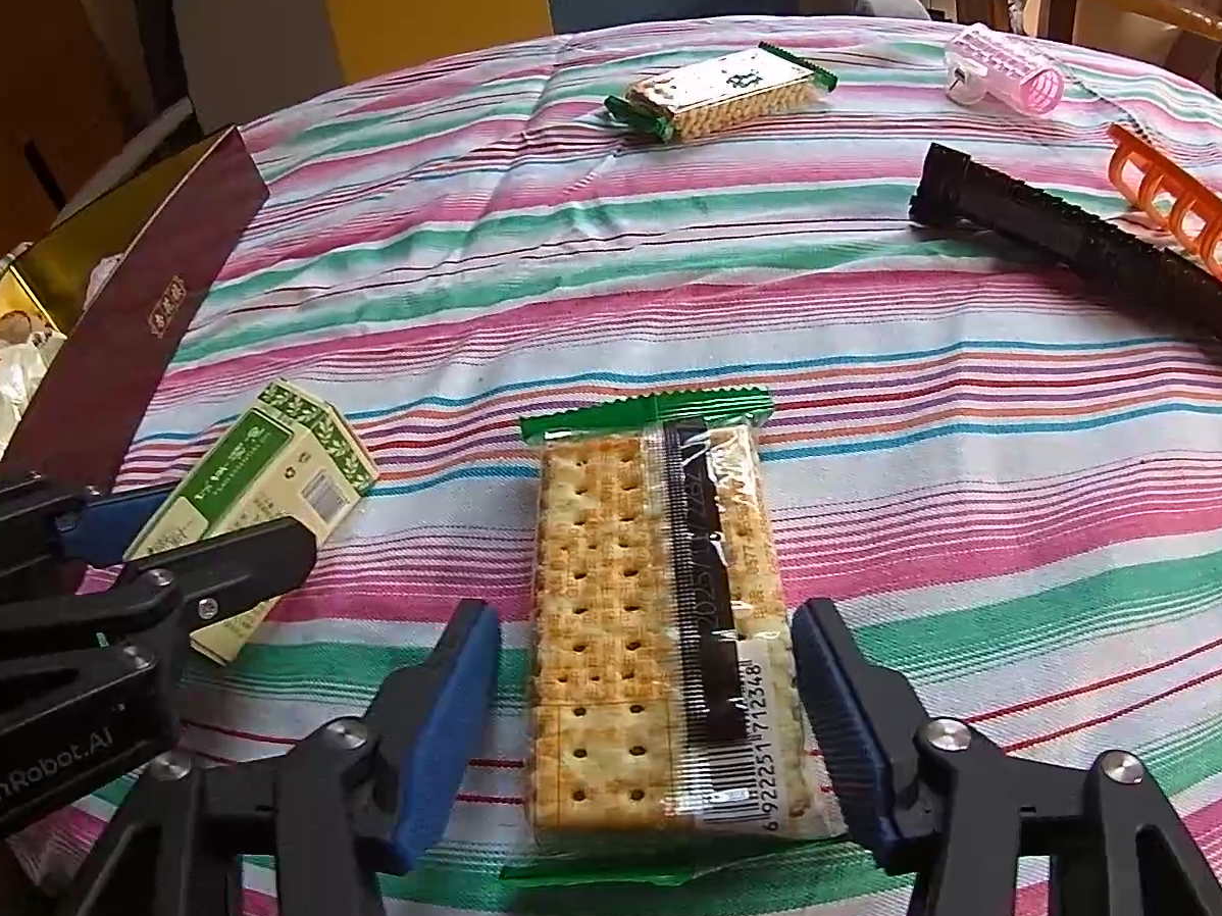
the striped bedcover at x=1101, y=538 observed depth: 0.120 m.
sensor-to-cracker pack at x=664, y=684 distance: 0.103 m.
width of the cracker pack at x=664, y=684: 0.047 m.
